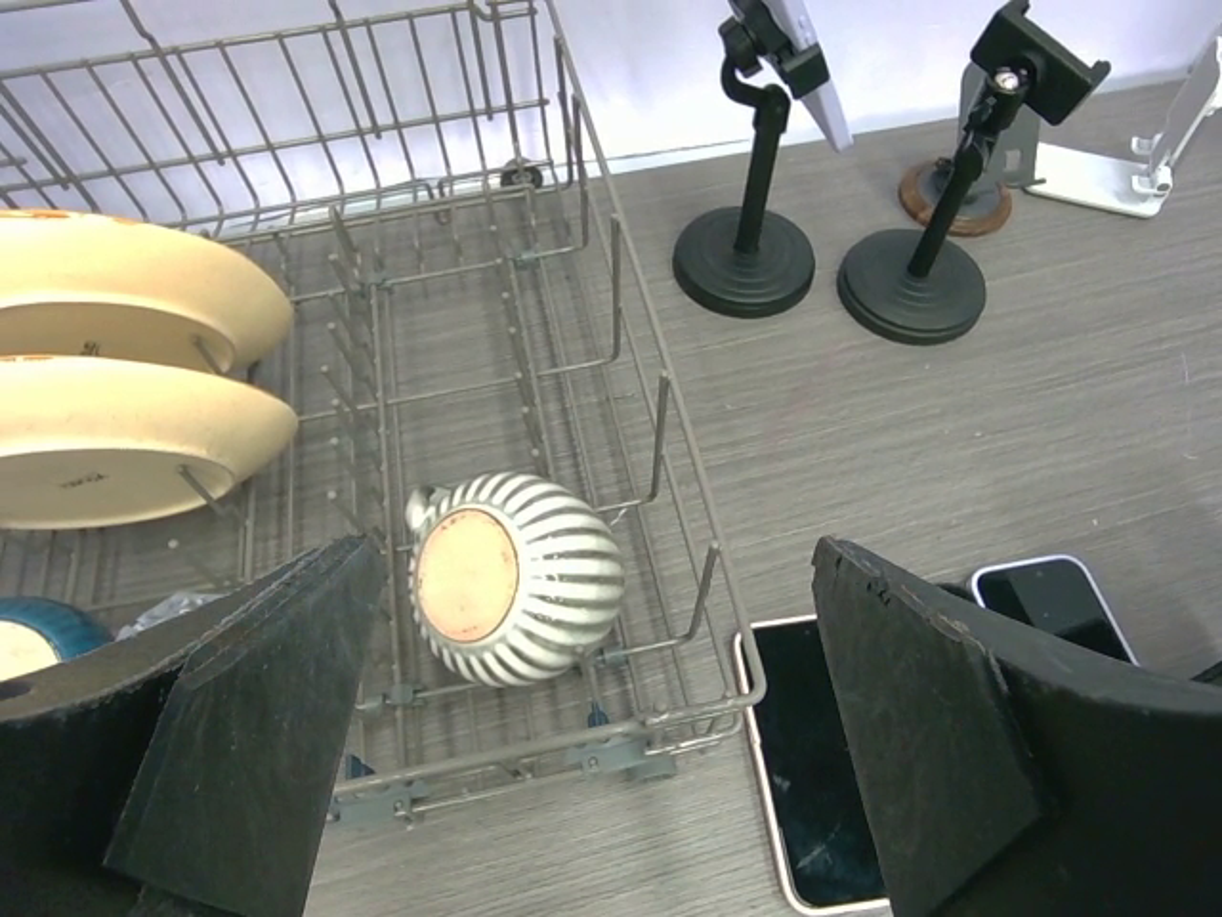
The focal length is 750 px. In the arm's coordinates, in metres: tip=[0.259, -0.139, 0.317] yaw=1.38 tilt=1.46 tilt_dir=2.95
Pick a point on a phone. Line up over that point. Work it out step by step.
Phone: at (825, 854)
Spot straight below the gripper: (601, 729)
Gap right in the image ≈ 0.112 m
Gap up in the image ≈ -0.027 m
Image right, in the arm's axes = (cos(yaw), sin(yaw)) = (cos(1.38), sin(1.38)) = (0.190, 0.982)
Image up, in the arm's axes = (-sin(yaw), cos(yaw)) = (-0.982, 0.190)
Move = gap right * image right + gap up * image up = 0.112 * (0.190, 0.982) + (-0.027) * (-0.982, 0.190) = (0.048, 0.105) m
Target = tip + move = (0.259, -0.139) + (0.048, 0.105) = (0.307, -0.034) m
Length of the move = sqrt(0.048^2 + 0.105^2) = 0.115 m
Lined up before the move (within 0.02 m)? 0.115 >= 0.02, so no
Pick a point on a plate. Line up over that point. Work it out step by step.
Plate: at (107, 440)
Spot straight below the gripper: (601, 729)
Gap right in the image ≈ -0.213 m
Gap up in the image ≈ 0.119 m
Image right, in the arm's axes = (cos(yaw), sin(yaw)) = (cos(1.38), sin(1.38)) = (0.190, 0.982)
Image up, in the arm's axes = (-sin(yaw), cos(yaw)) = (-0.982, 0.190)
Move = gap right * image right + gap up * image up = -0.213 * (0.190, 0.982) + 0.119 * (-0.982, 0.190) = (-0.157, -0.187) m
Target = tip + move = (0.259, -0.139) + (-0.157, -0.187) = (0.102, -0.326) m
Length of the move = sqrt((-0.157)^2 + (-0.187)^2) = 0.244 m
Lined up before the move (within 0.02 m)? 0.244 >= 0.02, so no
